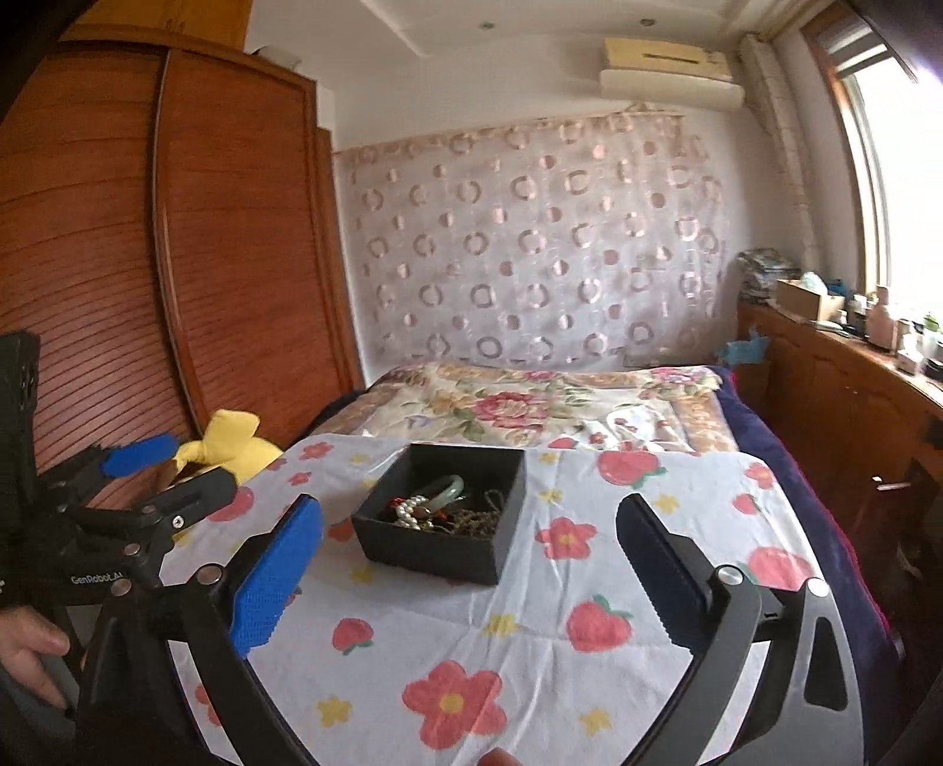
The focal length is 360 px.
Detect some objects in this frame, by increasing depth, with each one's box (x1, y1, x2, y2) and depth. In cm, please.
- floral blanket: [161, 435, 820, 766], 19.4 cm
- white pearl bracelet: [394, 495, 428, 530], 32.1 cm
- black box: [352, 444, 526, 586], 37.1 cm
- green jade bangle: [416, 475, 465, 515], 38.2 cm
- yellow plush toy: [174, 410, 282, 485], 66.3 cm
- floral blanket: [316, 364, 736, 452], 106.1 cm
- patterned curtain: [335, 110, 728, 372], 183.7 cm

